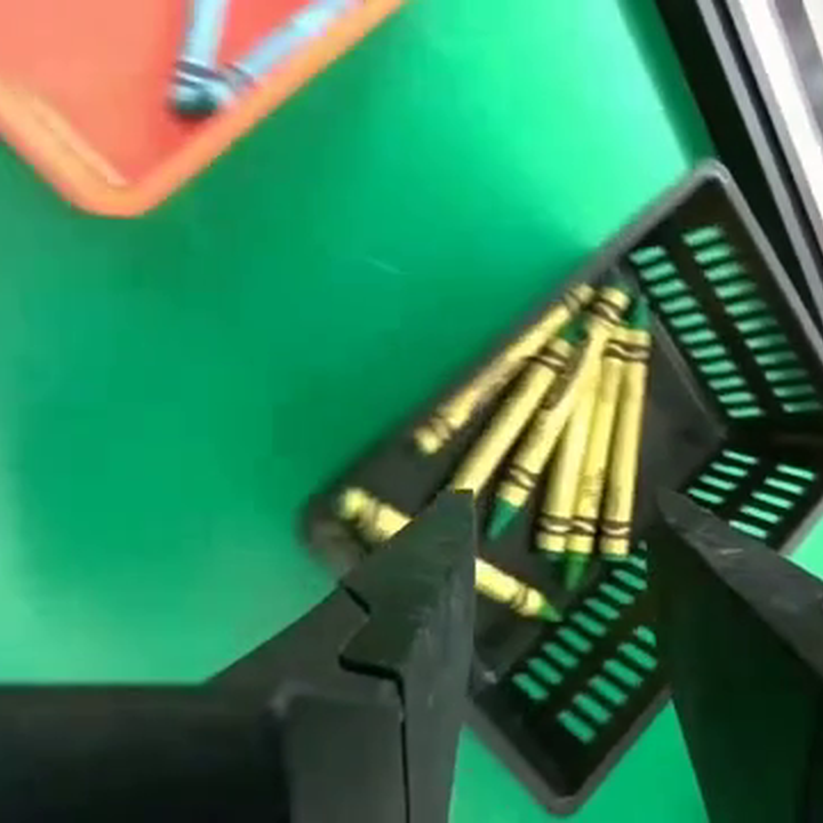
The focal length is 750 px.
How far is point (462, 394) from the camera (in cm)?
19.8
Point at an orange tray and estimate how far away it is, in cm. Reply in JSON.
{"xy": [60, 65], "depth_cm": 18.7}
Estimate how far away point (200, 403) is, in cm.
20.5
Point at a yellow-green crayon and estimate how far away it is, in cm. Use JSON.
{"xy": [451, 414], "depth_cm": 20.2}
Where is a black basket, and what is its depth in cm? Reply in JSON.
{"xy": [750, 426], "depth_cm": 26.9}
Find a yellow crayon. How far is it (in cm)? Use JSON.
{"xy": [547, 366], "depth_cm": 24.0}
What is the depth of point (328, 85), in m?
0.22
